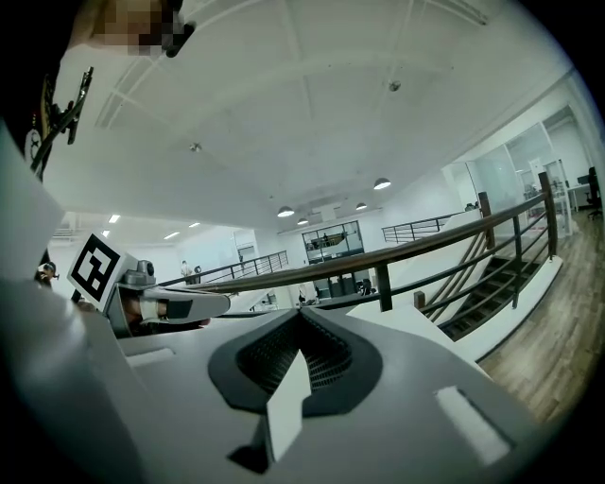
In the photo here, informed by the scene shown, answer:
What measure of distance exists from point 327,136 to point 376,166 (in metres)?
2.769

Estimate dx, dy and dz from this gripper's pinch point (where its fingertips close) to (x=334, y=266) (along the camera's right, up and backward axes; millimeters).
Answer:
(165, -73, -587)

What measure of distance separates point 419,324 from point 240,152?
152.71 inches

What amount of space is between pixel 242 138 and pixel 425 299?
4734mm

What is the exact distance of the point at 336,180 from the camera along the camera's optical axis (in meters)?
5.486

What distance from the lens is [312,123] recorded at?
8.936 feet

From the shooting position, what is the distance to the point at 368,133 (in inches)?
127.31

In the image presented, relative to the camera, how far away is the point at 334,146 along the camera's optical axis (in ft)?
11.796

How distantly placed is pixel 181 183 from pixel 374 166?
6091mm

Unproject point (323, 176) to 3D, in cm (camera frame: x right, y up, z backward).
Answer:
(80.7, 242.6, -506.3)

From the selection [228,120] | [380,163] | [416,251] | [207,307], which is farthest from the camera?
[380,163]

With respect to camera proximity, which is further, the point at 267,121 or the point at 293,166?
the point at 293,166

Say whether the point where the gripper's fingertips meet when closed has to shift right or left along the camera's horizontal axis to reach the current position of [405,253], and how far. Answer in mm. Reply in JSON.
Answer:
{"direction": "right", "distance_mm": 530}

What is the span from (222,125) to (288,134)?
1.486 metres

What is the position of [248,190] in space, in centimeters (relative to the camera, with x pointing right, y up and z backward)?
(-167.8, 156.2, -413.8)

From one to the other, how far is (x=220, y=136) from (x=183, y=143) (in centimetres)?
72.5

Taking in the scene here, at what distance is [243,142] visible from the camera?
2.619 m

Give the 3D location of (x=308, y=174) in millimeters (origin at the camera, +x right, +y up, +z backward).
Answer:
(222, 2317, -4707)

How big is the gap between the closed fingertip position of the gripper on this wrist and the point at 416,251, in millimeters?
794

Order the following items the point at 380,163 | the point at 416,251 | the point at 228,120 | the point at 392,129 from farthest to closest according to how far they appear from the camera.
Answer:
the point at 380,163, the point at 392,129, the point at 228,120, the point at 416,251

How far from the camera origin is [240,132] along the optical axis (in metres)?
2.367

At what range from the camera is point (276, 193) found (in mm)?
5101

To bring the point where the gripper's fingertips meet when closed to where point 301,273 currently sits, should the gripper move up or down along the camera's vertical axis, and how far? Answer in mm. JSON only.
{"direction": "down", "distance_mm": 117}

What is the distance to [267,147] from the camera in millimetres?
3040

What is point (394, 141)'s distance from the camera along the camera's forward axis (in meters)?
3.455

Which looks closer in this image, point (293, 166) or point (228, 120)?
point (228, 120)

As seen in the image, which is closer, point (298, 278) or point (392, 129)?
point (298, 278)
